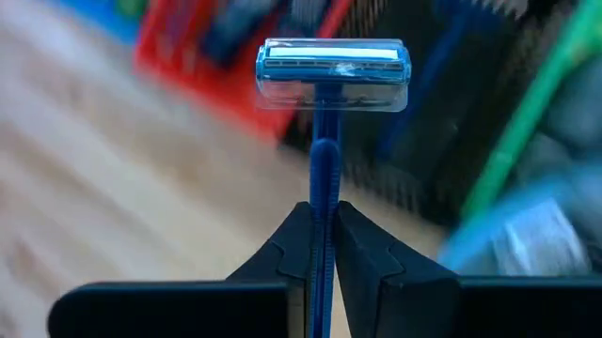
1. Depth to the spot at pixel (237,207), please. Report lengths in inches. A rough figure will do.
10 in
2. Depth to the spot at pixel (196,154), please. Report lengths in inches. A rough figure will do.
10 in
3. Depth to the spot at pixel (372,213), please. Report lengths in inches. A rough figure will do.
9 in
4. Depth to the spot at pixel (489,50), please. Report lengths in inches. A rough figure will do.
7 in
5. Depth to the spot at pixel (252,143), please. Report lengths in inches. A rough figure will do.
9 in
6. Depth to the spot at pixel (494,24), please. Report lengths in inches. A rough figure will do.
7 in
